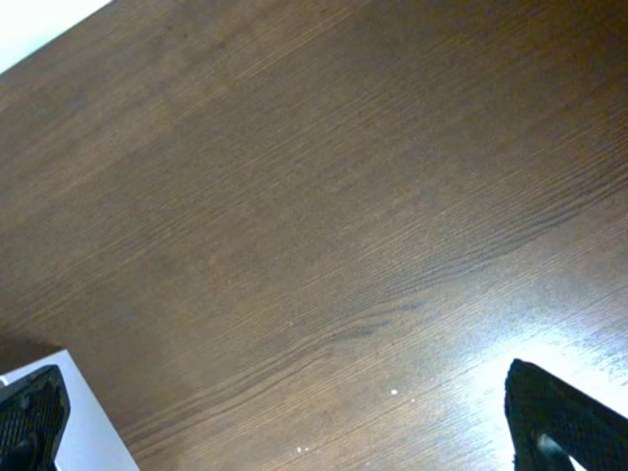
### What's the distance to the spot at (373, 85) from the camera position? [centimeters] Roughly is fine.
42 cm

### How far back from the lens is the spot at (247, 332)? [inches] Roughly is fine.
16 in

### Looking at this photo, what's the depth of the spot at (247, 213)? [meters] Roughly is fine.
0.41 m

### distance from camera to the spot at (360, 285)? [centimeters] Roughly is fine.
41 cm

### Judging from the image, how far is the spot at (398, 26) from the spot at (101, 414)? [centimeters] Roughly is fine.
48 cm

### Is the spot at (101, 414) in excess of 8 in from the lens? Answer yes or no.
yes

